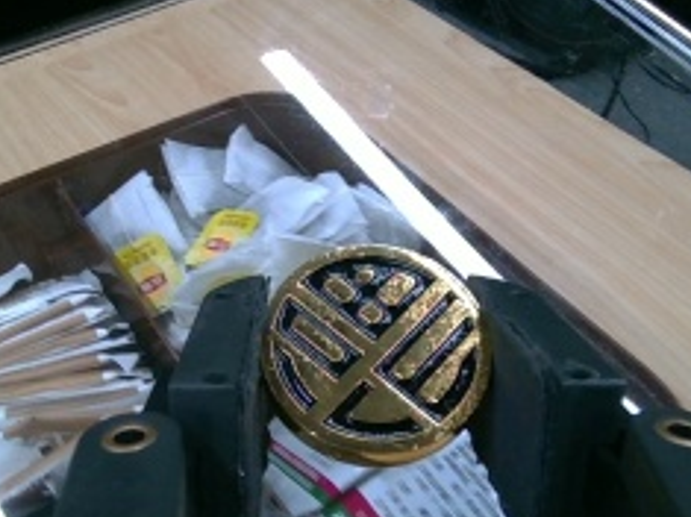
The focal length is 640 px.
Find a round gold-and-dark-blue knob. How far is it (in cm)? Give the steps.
Pixel: (371, 353)
Edge pixels: (263, 355), (489, 355)
Size in pixels = 489 - 263 = 226 px
Physical size ~ 2.8 cm
Distance from the camera = focal length * physical size / size in pixels = 640 * 2.8 / 226 = 7.9 cm
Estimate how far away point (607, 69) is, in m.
1.698
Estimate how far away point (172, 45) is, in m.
0.455
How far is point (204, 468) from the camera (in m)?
0.069
